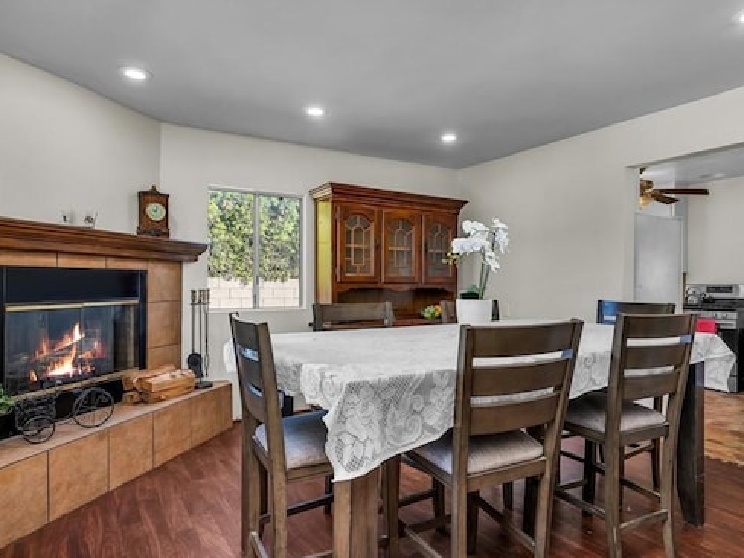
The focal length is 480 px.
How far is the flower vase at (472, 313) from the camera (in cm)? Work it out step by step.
Edge pixels: (455, 308), (494, 308)
Actual size ≈ 19.0 cm
Size in the image = 494 - 455 = 39 px
Depth = focal length · actual size / size in the image = 480 · 19.0 / 39 = 233.8 cm
